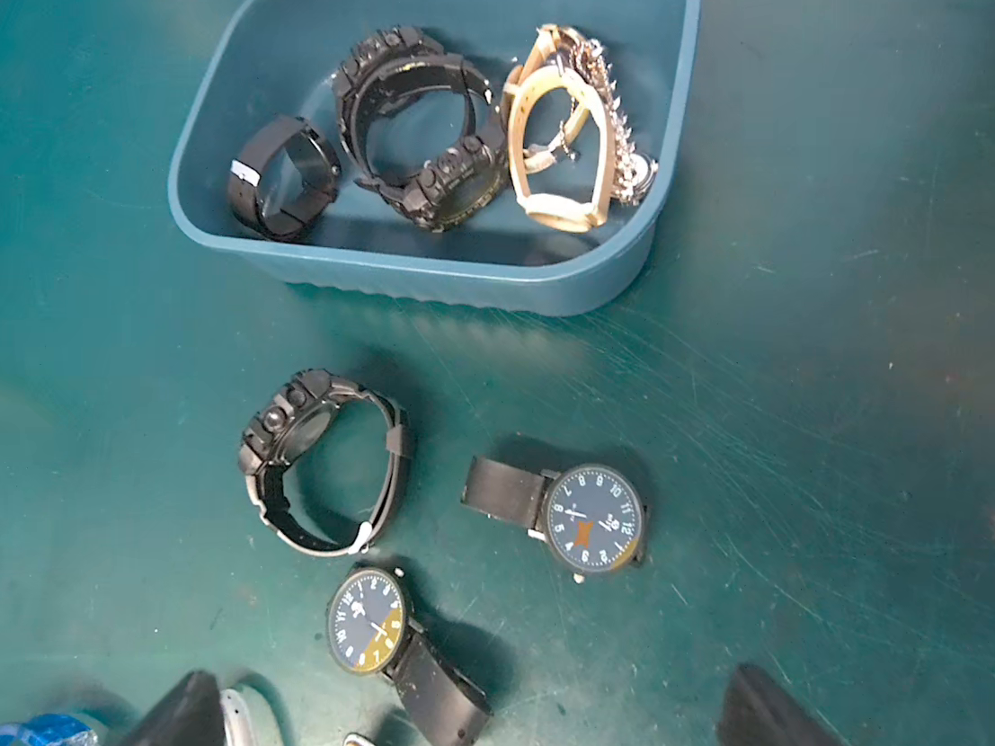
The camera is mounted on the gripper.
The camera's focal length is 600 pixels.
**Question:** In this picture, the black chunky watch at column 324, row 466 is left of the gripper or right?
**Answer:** left

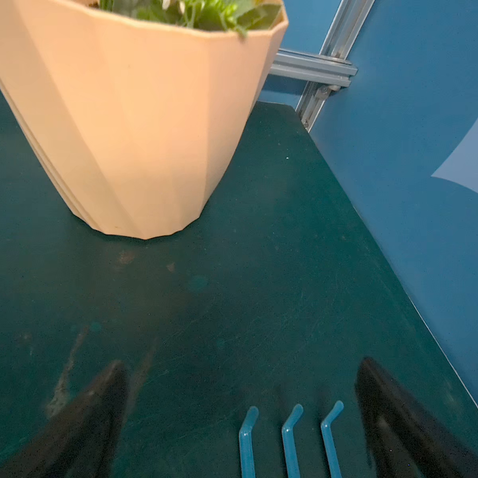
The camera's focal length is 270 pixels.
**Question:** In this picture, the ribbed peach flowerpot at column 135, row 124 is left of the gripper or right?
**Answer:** left

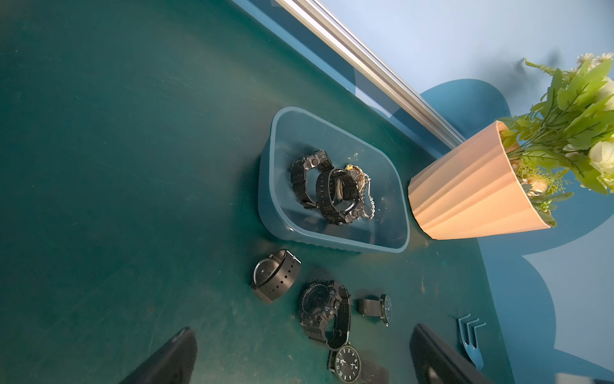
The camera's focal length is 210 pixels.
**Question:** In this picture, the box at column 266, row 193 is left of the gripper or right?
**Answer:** left

